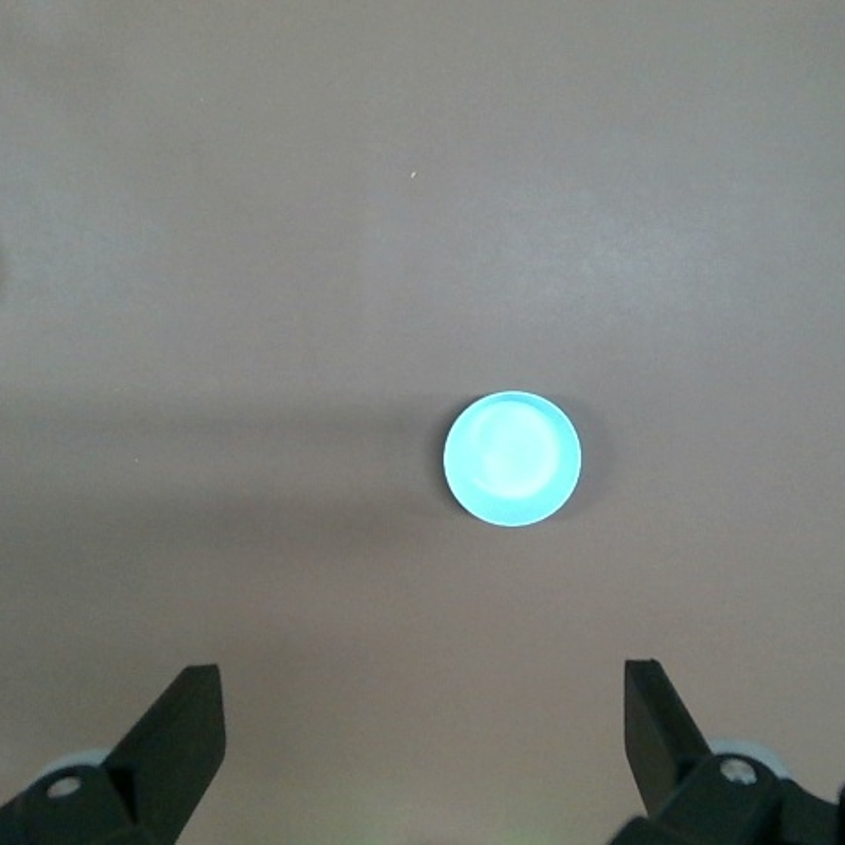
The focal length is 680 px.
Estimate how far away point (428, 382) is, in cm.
63.0
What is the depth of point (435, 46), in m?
0.58
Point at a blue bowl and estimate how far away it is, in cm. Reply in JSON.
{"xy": [513, 453], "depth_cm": 63.2}
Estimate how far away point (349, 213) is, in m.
0.60
